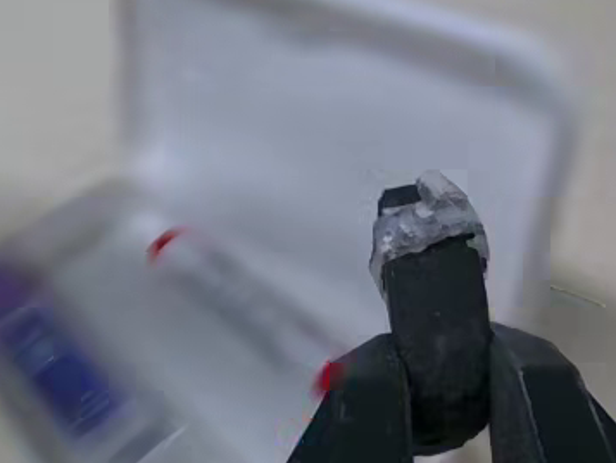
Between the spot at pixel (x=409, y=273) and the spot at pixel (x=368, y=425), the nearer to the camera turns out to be the spot at pixel (x=368, y=425).
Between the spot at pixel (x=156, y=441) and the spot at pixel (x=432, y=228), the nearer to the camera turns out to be the spot at pixel (x=432, y=228).
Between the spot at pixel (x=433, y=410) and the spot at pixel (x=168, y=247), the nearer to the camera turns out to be the spot at pixel (x=433, y=410).
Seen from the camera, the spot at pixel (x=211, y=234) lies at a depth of 25.0 centimeters.
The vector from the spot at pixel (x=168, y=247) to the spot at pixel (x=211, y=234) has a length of 1.7 centimeters.
